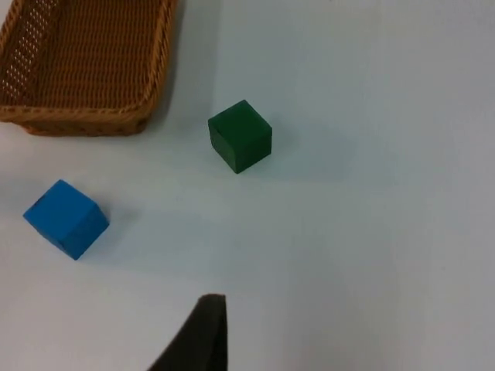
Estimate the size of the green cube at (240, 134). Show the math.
Actual size ~ 6.4 cm
Endpoints: (225, 111), (257, 161)
Size in the image = sqrt((257 - 225)**2 + (161 - 111)**2) = 59 px
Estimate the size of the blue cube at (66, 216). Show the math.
Actual size ~ 6.5 cm
Endpoints: (44, 194), (92, 243)
Size in the image = sqrt((92 - 44)**2 + (243 - 194)**2) = 69 px
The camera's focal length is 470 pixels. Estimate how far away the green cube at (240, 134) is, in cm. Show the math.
Distance = focal length * actual size / size in the image = 470 * 6.4 / 59 = 51.0 cm
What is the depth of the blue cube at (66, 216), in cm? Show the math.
Distance = focal length * actual size / size in the image = 470 * 6.5 / 69 = 44.3 cm
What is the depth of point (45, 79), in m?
0.574
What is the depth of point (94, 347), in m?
0.430
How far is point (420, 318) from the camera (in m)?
0.439
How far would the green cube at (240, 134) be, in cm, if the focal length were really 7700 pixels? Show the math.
Distance = focal length * actual size / size in the image = 7700 * 6.4 / 59 = 835.3 cm
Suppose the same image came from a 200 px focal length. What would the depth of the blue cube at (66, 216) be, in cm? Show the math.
Distance = focal length * actual size / size in the image = 200 * 6.5 / 69 = 18.8 cm
